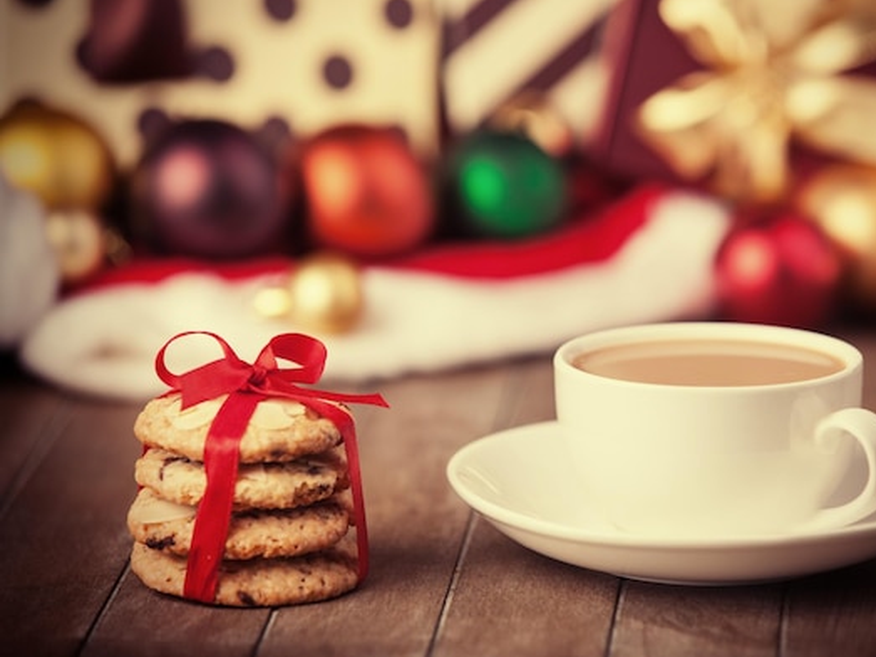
For the gold bauble @ (x=866, y=225) and the white saucer @ (x=593, y=543), how much farther from the camera is the first? A rough figure will do.
38 cm.
How far does the camera sit from the christmas ornament @ (x=208, y=193)? A rough figure will do.
102 cm.
Depth of the green bauble @ (x=504, y=186) from the viewer? A rough figure will do.
107 cm.
Of the spot at pixel (x=814, y=235) and the white coffee cup, which is a longer way from the camera?
The spot at pixel (x=814, y=235).
In terms of depth, which comes first from the camera: the spot at pixel (x=744, y=113) or the red ribbon?
The red ribbon.
For this image, determine the depth of the spot at pixel (x=146, y=243). A rough figure will do.
107 cm.
I'd like to know the distance between the gold bauble @ (x=866, y=225) and the green bauble @ (x=504, y=186). A rough figure will do.
16 cm.
